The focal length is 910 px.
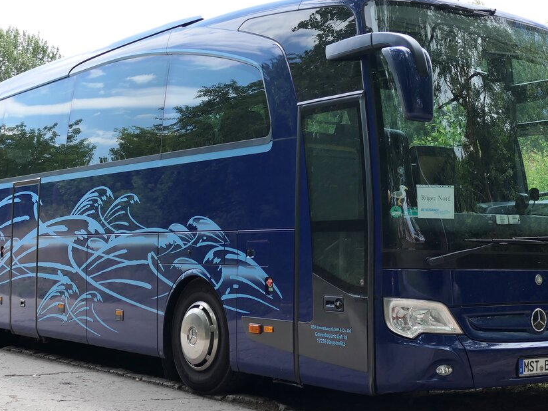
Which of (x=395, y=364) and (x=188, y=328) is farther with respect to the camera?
(x=188, y=328)

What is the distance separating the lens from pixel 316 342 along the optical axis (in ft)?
24.6

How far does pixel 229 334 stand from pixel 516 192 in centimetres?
297

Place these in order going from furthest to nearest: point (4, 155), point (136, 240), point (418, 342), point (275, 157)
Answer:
point (4, 155), point (136, 240), point (275, 157), point (418, 342)

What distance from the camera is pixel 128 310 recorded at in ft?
33.3

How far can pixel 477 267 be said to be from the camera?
704 centimetres

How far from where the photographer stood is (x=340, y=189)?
24.1 ft

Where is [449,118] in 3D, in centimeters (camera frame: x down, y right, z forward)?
(-69, 139, 716)

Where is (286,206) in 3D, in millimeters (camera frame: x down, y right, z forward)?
(8, 108, 7914)

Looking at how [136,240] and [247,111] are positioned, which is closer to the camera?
[247,111]

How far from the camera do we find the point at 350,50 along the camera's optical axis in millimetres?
7094

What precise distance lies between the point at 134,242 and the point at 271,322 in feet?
8.78

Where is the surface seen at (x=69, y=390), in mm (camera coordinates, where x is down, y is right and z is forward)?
(1910, -2118, 9507)

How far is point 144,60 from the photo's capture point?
34.2 ft

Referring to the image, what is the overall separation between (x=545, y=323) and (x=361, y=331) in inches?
61.8

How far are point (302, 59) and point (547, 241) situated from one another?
2584 mm

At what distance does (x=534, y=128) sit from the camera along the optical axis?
763 centimetres

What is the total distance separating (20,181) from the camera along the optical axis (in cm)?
1303

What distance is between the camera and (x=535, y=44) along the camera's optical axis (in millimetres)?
8049

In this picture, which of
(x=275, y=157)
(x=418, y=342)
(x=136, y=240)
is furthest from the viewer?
(x=136, y=240)

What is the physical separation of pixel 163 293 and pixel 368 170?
3.32 m

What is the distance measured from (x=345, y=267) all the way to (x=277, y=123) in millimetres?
1565

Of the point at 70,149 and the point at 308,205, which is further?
the point at 70,149
